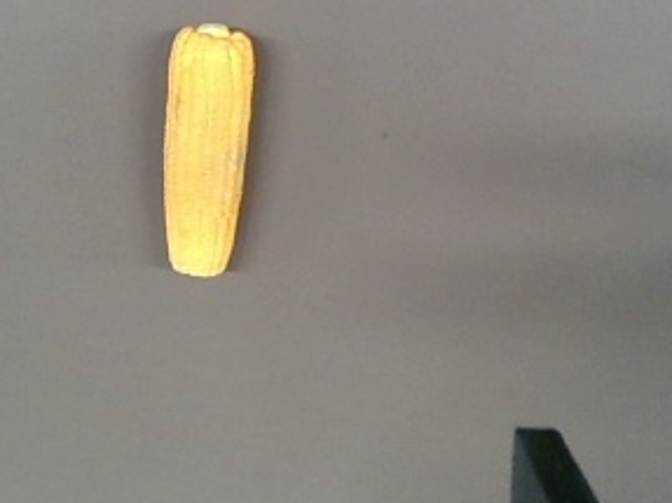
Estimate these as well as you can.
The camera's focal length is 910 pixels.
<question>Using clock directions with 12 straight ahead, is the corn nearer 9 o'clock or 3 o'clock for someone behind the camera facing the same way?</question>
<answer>9 o'clock</answer>
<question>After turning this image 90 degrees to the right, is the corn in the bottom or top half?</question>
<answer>top</answer>
